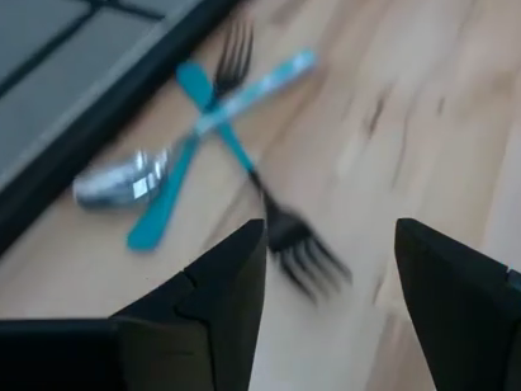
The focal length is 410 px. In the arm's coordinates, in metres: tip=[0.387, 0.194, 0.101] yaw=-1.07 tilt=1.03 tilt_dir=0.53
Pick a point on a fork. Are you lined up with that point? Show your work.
Fork: pixel (297, 239)
Where the gripper would land, going straight down: (328, 347)
Error right in the image ≈ -0.014 m
Error up in the image ≈ 0.054 m
Image right, in the arm's axes = (cos(yaw), sin(yaw)) = (cos(-1.07), sin(-1.07)) = (0.480, -0.877)
Image up, in the arm's axes = (-sin(yaw), cos(yaw)) = (0.877, 0.480)
Move = error right × image right + error up × image up = -0.014 × (0.480, -0.877) + 0.054 × (0.877, 0.480) = (0.041, 0.038) m
New position = tip + move = (0.387, 0.194) + (0.041, 0.038) = (0.428, 0.232) m
Distance to move = √(0.041² + 0.038²) = 0.056 m
Lined up (within 0.02 m)? 0.056 ≥ 0.02, so no
